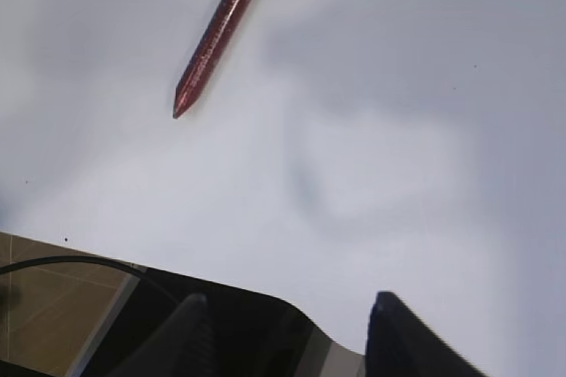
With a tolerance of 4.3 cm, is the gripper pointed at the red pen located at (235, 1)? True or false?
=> false
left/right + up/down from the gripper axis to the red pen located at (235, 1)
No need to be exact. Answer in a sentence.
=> In the tool frame, pointing the fingers straight at the red pen located at (235, 1) calls for a shift of 3 cm to the left and 6 cm up.
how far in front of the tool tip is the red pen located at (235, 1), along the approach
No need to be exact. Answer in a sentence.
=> The gripper's remaining advance to be level with the red pen located at (235, 1) is 20 cm.
